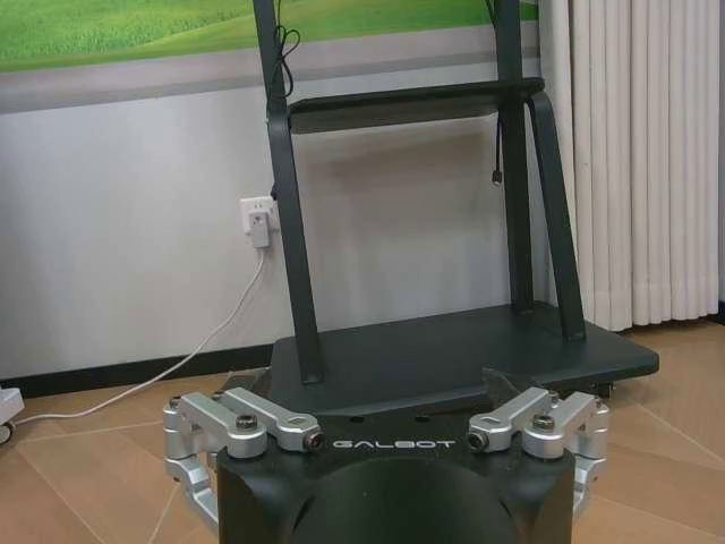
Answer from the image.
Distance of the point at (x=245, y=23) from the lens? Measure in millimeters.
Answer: 1019 mm
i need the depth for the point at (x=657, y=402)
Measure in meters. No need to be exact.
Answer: 0.79 m
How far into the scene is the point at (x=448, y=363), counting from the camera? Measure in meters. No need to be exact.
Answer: 0.85 m
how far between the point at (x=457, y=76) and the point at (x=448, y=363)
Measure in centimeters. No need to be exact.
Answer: 70 cm
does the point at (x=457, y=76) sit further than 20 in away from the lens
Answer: yes
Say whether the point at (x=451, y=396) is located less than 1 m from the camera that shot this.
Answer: yes
